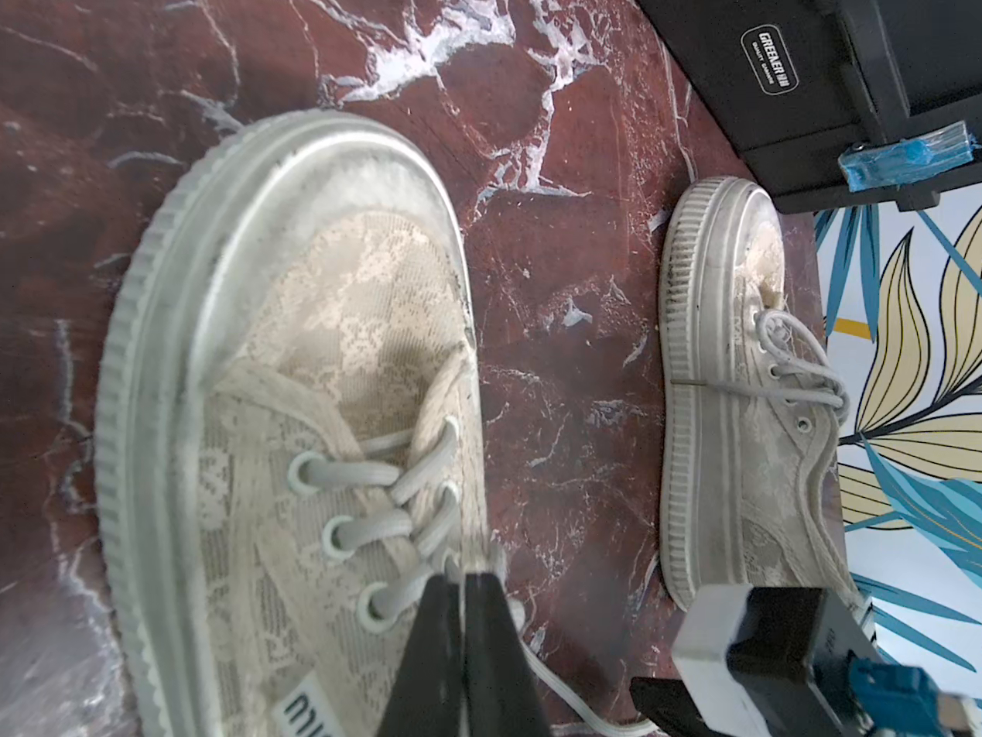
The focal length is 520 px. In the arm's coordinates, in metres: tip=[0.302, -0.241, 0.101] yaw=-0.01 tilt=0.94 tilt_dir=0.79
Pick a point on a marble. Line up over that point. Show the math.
Marble: at (9, 19)
Spot straight below the gripper: (371, 558)
Error right in the picture ≈ -0.069 m
Error up in the picture ≈ 0.118 m
Picture right, in the arm's axes = (cos(yaw), sin(yaw)) = (cos(-0.01), sin(-0.01)) = (1.000, -0.010)
Picture up, in the arm's axes = (-sin(yaw), cos(yaw)) = (0.010, 1.000)
Move = error right × picture right + error up × picture up = -0.069 × (1.000, -0.010) + 0.118 × (0.010, 1.000) = (-0.068, 0.119) m
Target = tip + move = (0.302, -0.241) + (-0.068, 0.119) = (0.234, -0.122) m
Length of the move = √((-0.068)² + 0.119²) = 0.137 m
Lined up already (within 0.02 m)? 0.137 ≥ 0.02, so no
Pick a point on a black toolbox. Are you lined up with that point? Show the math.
Black toolbox: at (856, 16)
Spot straight below the gripper: (371, 558)
Error right in the picture ≈ 0.282 m
Error up in the picture ≈ 0.229 m
Picture right, in the arm's axes = (cos(yaw), sin(yaw)) = (cos(-0.01), sin(-0.01)) = (1.000, -0.010)
Picture up, in the arm's axes = (-sin(yaw), cos(yaw)) = (0.010, 1.000)
Move = error right × picture right + error up × picture up = 0.282 × (1.000, -0.010) + 0.229 × (0.010, 1.000) = (0.284, 0.226) m
Target = tip + move = (0.302, -0.241) + (0.284, 0.226) = (0.586, -0.015) m
Length of the move = √(0.284² + 0.226²) = 0.363 m
Lined up (within 0.02 m)? 0.363 ≥ 0.02, so no
